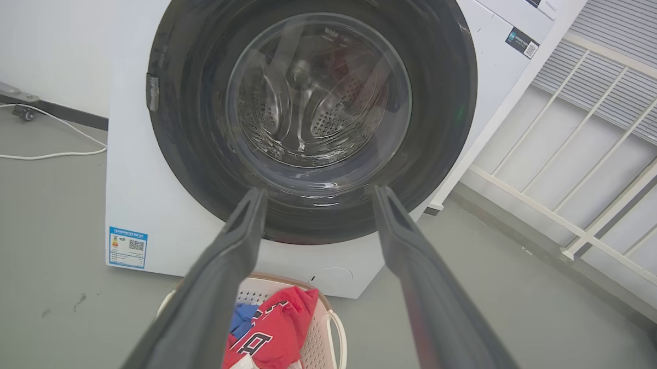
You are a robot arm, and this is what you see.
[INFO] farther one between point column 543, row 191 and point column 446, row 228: point column 543, row 191
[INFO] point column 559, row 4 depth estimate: 39.1 cm
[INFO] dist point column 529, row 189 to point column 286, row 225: 190.4 cm
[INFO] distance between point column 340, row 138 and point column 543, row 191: 184.3 cm
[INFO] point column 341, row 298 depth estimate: 77.2 cm
